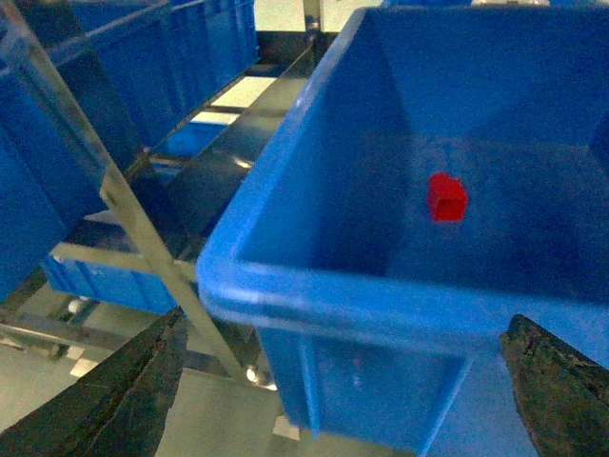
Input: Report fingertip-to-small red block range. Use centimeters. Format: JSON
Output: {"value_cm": 33.6}
